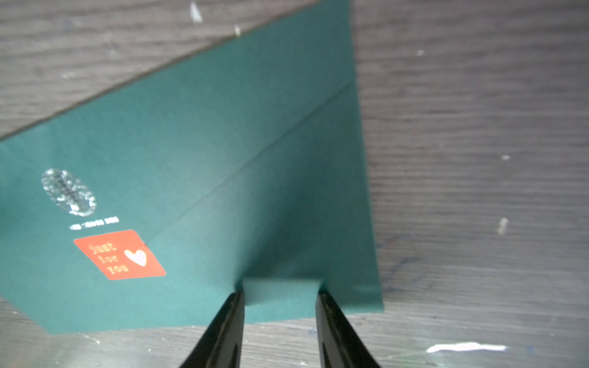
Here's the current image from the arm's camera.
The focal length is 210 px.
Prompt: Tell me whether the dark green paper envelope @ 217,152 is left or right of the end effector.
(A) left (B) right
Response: (A) left

